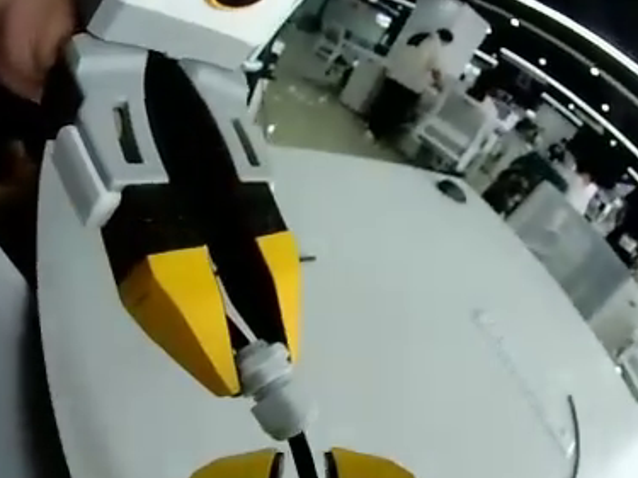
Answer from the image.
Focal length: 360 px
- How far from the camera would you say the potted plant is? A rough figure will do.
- not in view
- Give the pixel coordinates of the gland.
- 278,395
